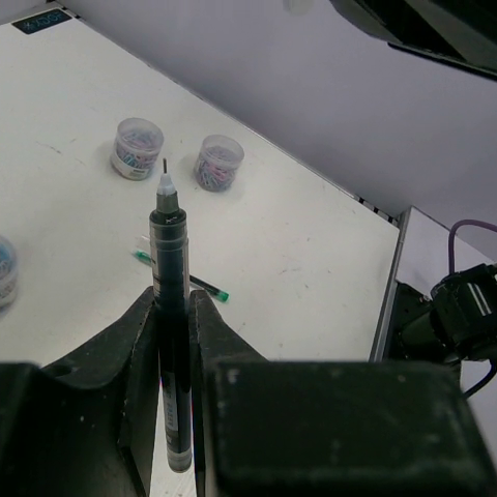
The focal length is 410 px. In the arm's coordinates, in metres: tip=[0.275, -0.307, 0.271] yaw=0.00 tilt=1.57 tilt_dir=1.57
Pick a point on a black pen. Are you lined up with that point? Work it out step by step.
Black pen: pixel (169, 238)
Spot straight below the gripper: (87, 453)
Offset right in the picture ≈ -0.016 m (measured parallel to the ground, though from here the point appears right of the landing spot)
Offset up in the picture ≈ -0.015 m (measured parallel to the ground, though from here the point appears above the landing spot)
Picture right, in the arm's axes = (cos(yaw), sin(yaw)) = (cos(0.00), sin(0.00)) = (1.000, 0.000)
Picture up, in the arm's axes = (-sin(yaw), cos(yaw)) = (0.000, 1.000)
Move = offset right · picture right + offset up · picture up = -0.016 · (1.000, 0.000) + (-0.015) · (0.000, 1.000) = (-0.016, -0.015) m
Target = tip + move = (0.275, -0.307) + (-0.016, -0.015) = (0.259, -0.322) m
Distance to move = √((-0.016)² + (-0.015)²) = 0.022 m
Lined up (within 0.02 m)? 0.022 ≥ 0.02, so no
